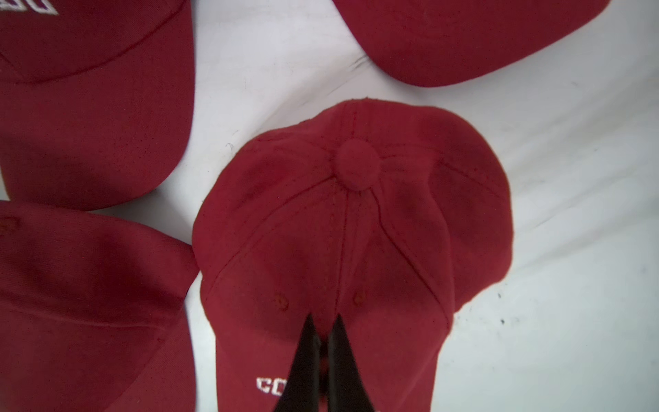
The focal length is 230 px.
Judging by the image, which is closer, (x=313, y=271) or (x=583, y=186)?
(x=313, y=271)

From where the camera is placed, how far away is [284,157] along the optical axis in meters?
0.095

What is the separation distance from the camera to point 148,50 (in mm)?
148

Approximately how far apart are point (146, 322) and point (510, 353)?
252 millimetres

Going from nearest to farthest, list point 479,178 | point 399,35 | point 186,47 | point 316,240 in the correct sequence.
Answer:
1. point 316,240
2. point 479,178
3. point 399,35
4. point 186,47

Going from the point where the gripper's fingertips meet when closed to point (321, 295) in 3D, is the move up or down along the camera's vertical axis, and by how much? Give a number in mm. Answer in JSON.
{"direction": "up", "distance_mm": 17}

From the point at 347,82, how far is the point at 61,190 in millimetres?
203

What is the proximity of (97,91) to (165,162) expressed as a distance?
0.053 m

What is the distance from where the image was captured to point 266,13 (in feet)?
0.520

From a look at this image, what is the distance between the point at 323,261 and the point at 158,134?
0.475 ft

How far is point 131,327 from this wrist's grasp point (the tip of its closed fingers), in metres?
0.129

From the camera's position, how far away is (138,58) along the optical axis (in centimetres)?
14.6

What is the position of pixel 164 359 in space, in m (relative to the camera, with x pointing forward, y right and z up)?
(0.168, -0.115, -0.110)

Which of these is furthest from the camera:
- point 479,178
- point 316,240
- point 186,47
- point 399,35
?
point 186,47

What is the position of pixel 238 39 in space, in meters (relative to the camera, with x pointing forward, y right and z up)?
(0.161, -0.058, 0.103)

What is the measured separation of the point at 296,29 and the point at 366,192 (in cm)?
13.1

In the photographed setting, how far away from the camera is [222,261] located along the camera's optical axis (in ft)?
0.324

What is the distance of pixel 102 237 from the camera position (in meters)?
0.132

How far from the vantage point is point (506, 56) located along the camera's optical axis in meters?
0.124

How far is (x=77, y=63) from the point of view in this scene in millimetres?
138

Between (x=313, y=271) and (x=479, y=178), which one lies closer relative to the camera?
(x=313, y=271)

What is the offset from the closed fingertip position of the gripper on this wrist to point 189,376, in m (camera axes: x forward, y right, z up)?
(0.085, -0.104, -0.080)

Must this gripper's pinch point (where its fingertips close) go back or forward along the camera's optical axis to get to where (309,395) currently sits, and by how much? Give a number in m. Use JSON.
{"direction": "back", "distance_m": 0.037}

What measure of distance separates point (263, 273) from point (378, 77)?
138 millimetres

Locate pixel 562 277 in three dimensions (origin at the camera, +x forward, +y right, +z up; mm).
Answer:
(160, 167, -52)

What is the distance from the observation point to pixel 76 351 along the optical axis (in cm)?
12.2

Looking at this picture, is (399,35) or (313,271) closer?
(313,271)
